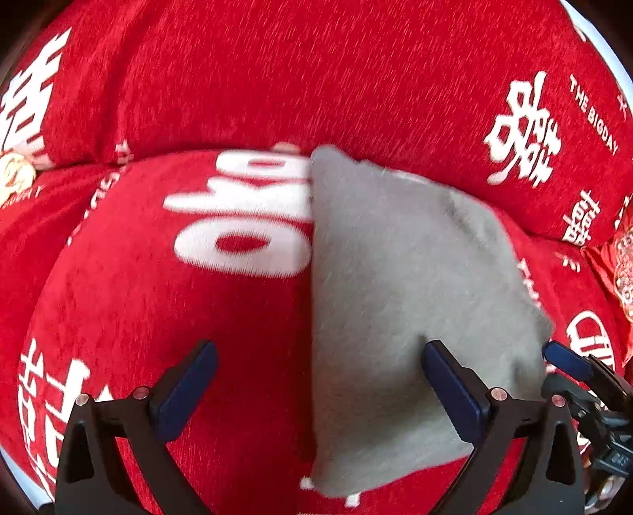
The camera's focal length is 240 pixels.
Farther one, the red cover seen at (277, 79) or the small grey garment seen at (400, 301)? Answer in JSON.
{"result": "red cover"}
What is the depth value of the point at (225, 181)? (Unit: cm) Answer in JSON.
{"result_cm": 25.0}
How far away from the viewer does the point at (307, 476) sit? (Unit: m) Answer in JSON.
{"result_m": 0.110}
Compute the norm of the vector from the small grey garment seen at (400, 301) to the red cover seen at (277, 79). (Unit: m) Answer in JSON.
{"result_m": 0.243}
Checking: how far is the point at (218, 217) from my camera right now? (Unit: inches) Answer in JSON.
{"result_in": 8.5}
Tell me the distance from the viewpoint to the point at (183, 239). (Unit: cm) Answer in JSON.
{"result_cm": 19.3}
